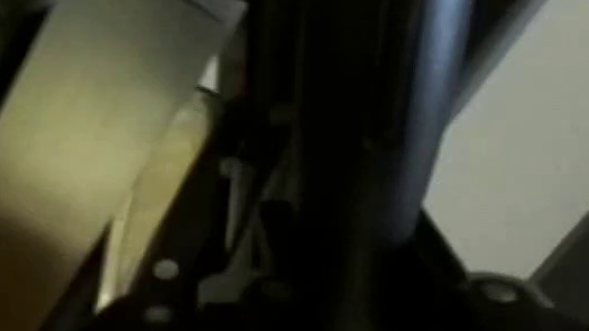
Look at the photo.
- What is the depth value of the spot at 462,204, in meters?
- 0.276 meters
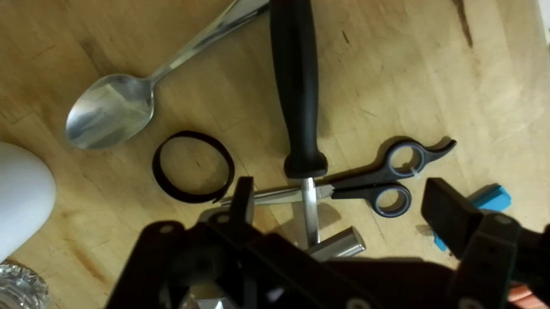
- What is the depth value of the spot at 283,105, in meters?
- 0.194 meters
